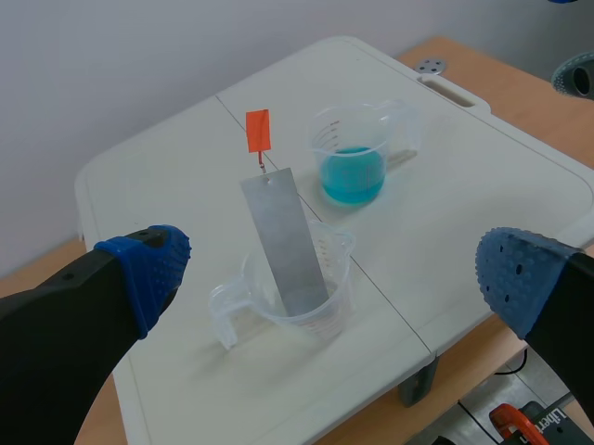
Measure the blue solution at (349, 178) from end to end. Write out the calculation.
Physical size: about 7.3 cm
Opposite edges: (322, 182), (384, 175)
Apparent size = sqrt((384 - 322)^2 + (182 - 175)^2) = 62 px
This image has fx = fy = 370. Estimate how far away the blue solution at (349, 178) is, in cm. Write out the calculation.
Depth = focal length * physical size / apparent size = 370 * 7.3 / 62 = 43.6 cm
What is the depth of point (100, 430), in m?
0.57
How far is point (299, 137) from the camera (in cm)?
53.9
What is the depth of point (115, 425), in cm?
57.0
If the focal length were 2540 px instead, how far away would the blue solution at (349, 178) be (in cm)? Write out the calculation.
Depth = focal length * physical size / apparent size = 2540 * 7.3 / 62 = 299.1 cm
